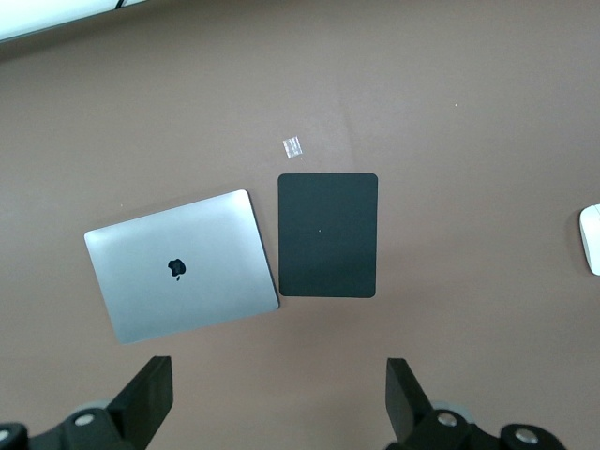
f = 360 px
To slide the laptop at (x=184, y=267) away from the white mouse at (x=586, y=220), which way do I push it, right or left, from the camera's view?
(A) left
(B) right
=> A
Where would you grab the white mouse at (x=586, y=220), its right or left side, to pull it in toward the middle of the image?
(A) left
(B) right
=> A
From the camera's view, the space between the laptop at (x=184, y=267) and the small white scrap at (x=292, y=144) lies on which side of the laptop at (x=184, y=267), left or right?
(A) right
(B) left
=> A
